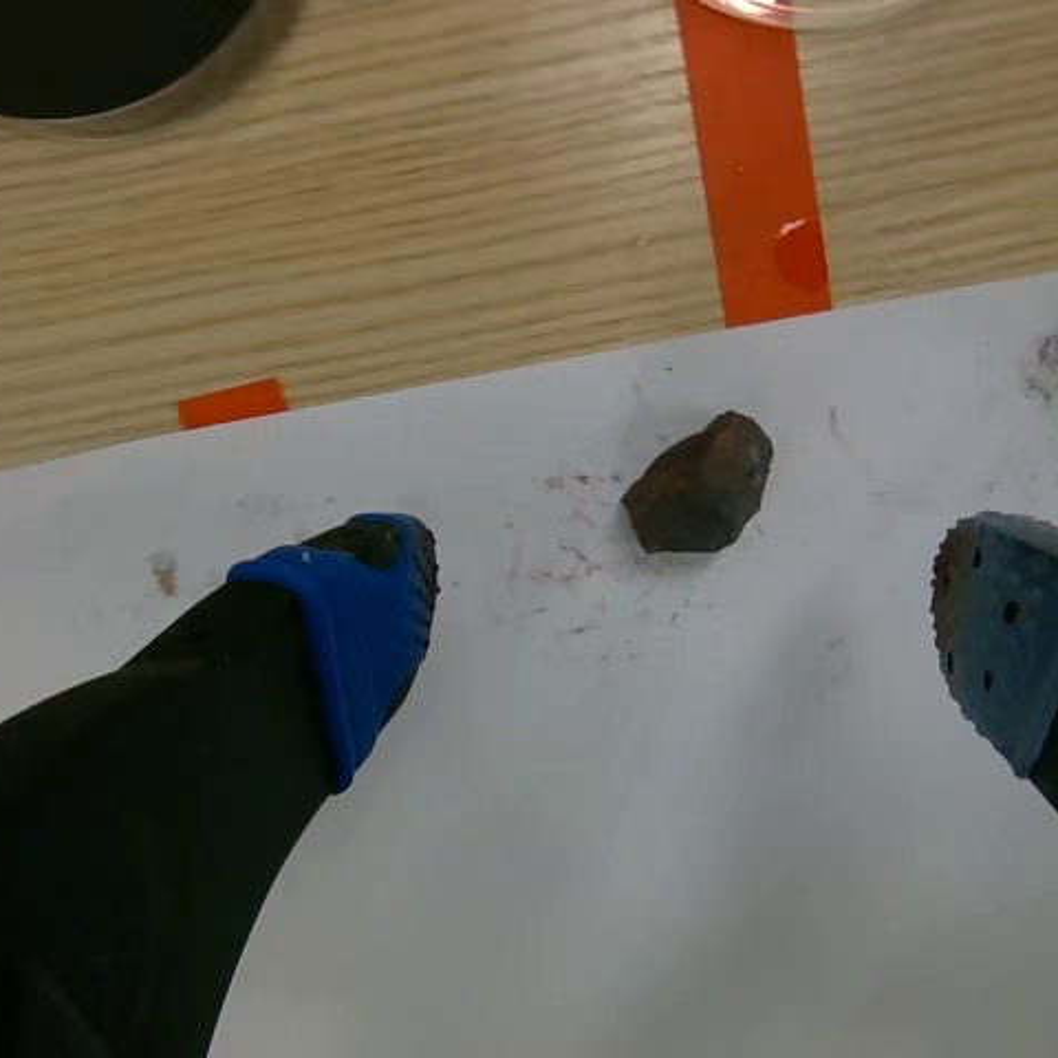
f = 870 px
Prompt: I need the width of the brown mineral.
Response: The brown mineral: about 2.0 centimetres.

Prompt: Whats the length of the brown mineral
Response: It's about 2.9 centimetres long.

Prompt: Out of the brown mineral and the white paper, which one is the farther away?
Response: The white paper is the farther one.

